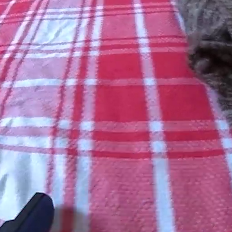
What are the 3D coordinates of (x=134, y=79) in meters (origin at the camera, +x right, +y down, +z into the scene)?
(0.013, -0.025, 0.167)

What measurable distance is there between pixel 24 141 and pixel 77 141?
1.40 inches

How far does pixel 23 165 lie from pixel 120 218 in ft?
0.209

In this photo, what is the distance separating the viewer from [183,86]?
0.158 m

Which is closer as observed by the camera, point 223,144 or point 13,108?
point 223,144

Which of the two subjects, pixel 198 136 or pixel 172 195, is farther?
pixel 198 136

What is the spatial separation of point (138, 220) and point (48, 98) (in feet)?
0.336

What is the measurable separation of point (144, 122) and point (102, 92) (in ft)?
0.125

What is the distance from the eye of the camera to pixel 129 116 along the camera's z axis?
14.7 cm

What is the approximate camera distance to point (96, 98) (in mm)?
159

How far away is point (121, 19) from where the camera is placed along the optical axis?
0.738 feet

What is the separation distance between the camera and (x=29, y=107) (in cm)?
16.0

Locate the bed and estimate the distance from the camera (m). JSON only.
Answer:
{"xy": [79, 102], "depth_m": 0.158}

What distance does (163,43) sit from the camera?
7.55 inches

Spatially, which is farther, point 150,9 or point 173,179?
point 150,9

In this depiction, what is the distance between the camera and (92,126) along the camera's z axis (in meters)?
0.145

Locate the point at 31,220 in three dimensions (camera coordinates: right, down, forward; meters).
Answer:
(-0.036, 0.042, 0.088)

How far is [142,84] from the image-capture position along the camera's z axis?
0.536ft
